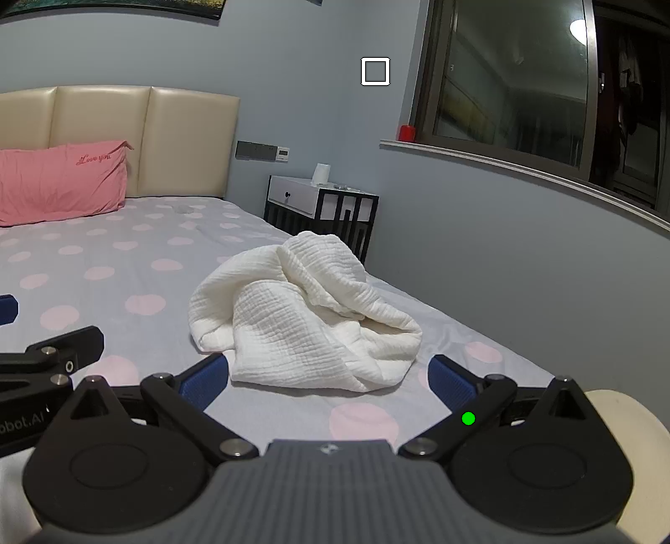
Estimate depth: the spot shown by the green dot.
It's about 2.6 inches away.
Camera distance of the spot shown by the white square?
Its depth is about 64.4 inches.
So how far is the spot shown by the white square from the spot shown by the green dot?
About 82.0 inches.
